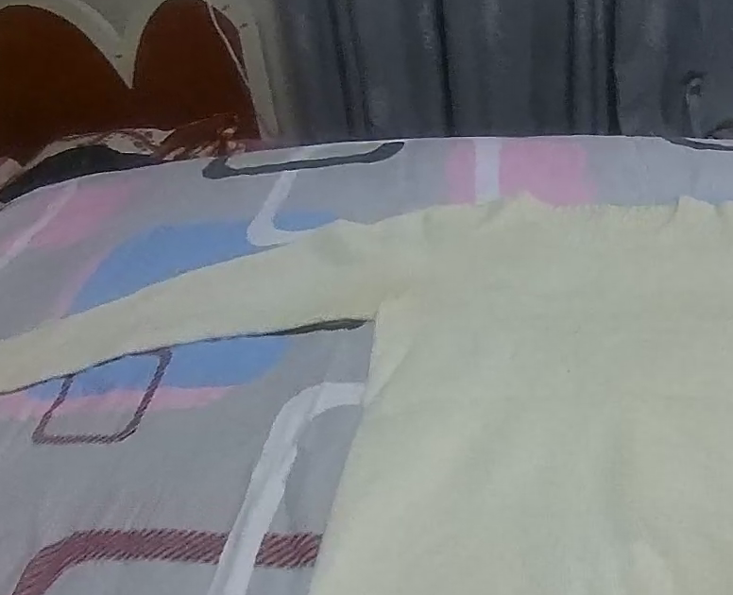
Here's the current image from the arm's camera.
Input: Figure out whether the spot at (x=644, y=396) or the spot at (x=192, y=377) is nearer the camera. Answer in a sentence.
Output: From the camera's viewpoint, the closer of the spot at (x=192, y=377) and the spot at (x=644, y=396) is the spot at (x=644, y=396).
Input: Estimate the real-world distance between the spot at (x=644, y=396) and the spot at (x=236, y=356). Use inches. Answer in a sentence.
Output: distance from the spot at (x=644, y=396) to the spot at (x=236, y=356) is roughly 12.0in
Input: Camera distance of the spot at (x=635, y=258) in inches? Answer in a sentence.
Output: Seen from the camera, the spot at (x=635, y=258) lies at a depth of 21.7in.
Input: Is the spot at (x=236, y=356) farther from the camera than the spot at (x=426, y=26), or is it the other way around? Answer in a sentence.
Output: As for the spot at (x=236, y=356) and the spot at (x=426, y=26), the farther away is the spot at (x=426, y=26).
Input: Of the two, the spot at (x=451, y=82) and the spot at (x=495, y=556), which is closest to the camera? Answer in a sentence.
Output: Comparing the spot at (x=451, y=82) and the spot at (x=495, y=556), the smaller distance from the camera belongs to the spot at (x=495, y=556).
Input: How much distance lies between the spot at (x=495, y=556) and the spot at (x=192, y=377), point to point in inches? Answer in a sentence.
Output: The spot at (x=495, y=556) and the spot at (x=192, y=377) are 11.2in apart.
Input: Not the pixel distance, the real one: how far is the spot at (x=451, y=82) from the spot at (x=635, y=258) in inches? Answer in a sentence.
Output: The real-world distance between the spot at (x=451, y=82) and the spot at (x=635, y=258) is approximately 44.4in.
